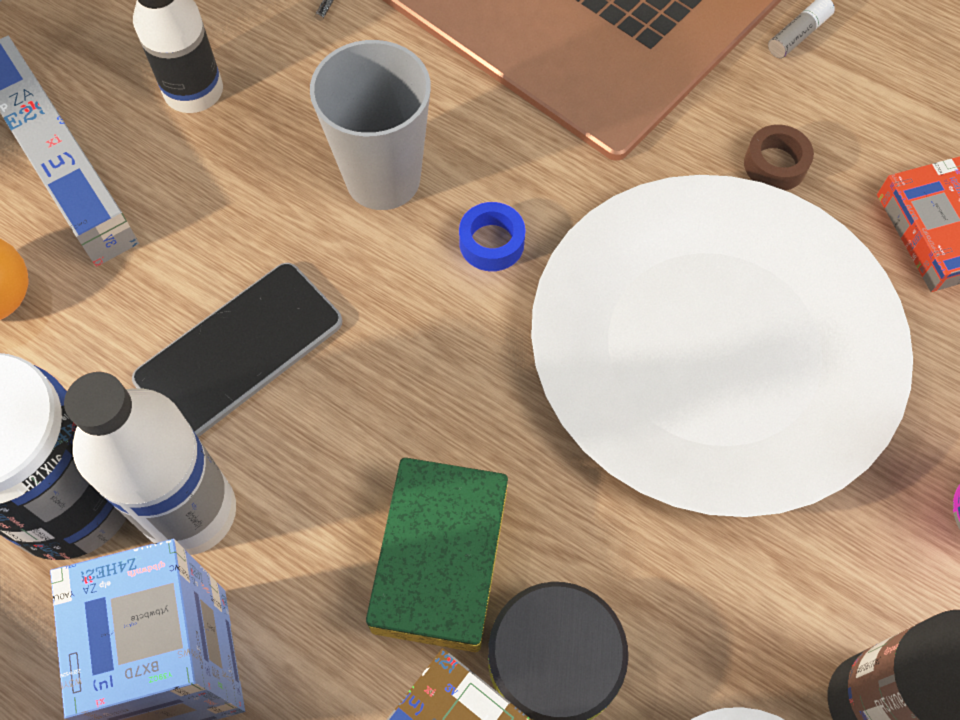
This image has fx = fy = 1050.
what depth is the box seen at x=144, y=638 at
A rough figure will do. Say it as you would aloud.
Fifty-four centimetres.
What distance separates the battery seen at x=800, y=27 from the camera? A rough figure will do. Say it as you would aloud.
Eighty-six centimetres.
How far does the camera sit from point x=5, y=277? A rough figure will do. Say it as you would aloud.
Seventy-three centimetres.
I need to know: is point x=339, y=79 over 56 centimetres from the camera? Yes or no?
Yes.
